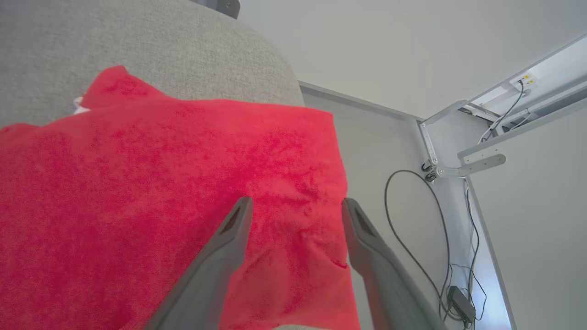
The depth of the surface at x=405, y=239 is 23.7 inches.
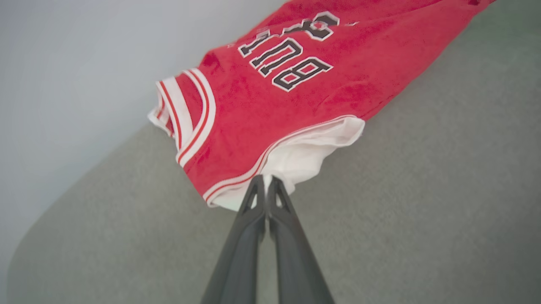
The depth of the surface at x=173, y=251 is 8.7 inches.
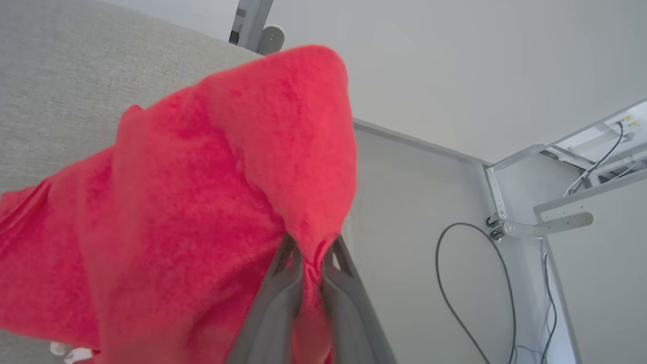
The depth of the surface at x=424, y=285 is 25.8 inches.
